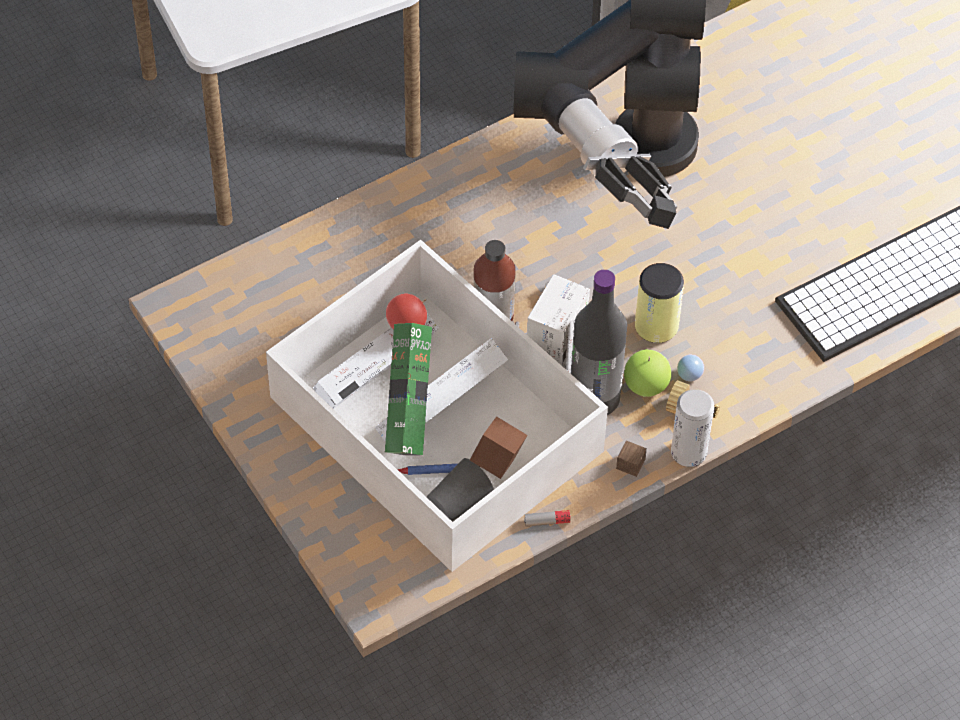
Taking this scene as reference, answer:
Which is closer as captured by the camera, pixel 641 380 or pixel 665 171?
pixel 641 380

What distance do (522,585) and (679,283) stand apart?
2.607ft

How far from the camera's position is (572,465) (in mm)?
3944

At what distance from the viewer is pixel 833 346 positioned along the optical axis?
4.085 meters

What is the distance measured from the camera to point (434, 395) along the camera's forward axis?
3.929 metres

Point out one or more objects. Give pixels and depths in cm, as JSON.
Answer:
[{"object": "can", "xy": [692, 427], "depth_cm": 388.9}, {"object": "box", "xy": [458, 380], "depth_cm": 394.6}]

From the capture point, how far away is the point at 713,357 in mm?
4091

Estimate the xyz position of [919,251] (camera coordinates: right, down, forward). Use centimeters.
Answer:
(67.4, -16.6, 418.5)

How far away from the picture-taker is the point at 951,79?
439.8 centimetres

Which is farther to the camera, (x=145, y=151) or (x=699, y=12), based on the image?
(x=145, y=151)

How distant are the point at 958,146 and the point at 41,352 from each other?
5.441ft

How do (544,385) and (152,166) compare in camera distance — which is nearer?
(544,385)

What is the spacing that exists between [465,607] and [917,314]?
0.948 metres

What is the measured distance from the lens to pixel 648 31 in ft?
13.427

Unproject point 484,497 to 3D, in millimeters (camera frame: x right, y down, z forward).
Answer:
(6, 196, 3899)

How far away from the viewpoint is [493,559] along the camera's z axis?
3893mm

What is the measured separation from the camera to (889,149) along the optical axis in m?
4.316

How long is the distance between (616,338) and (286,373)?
0.478m
